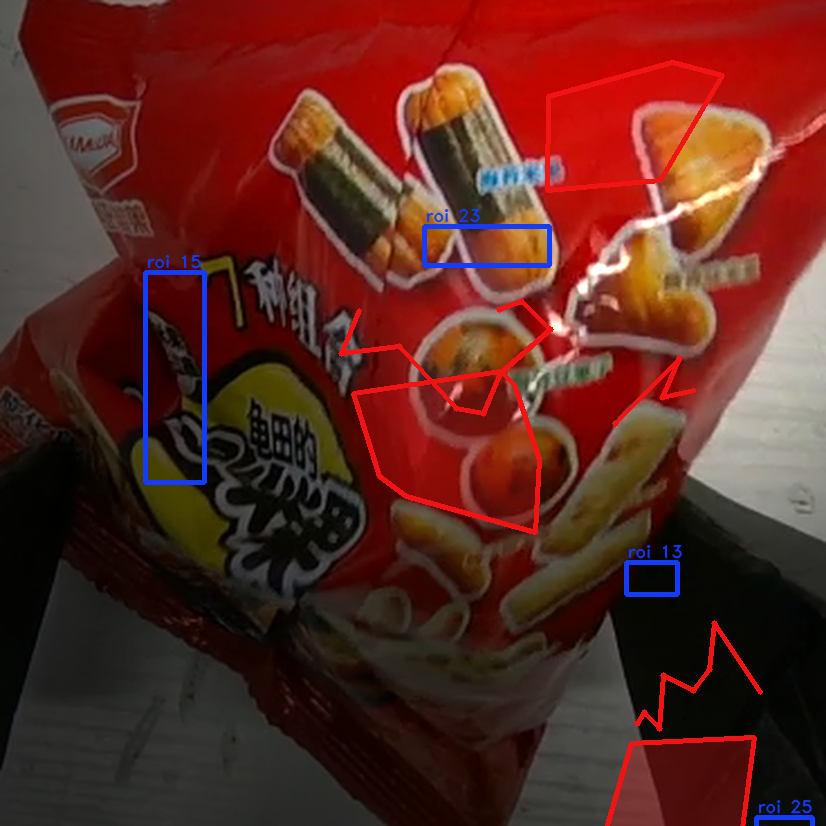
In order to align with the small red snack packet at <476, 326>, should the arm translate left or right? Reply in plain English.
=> Right.
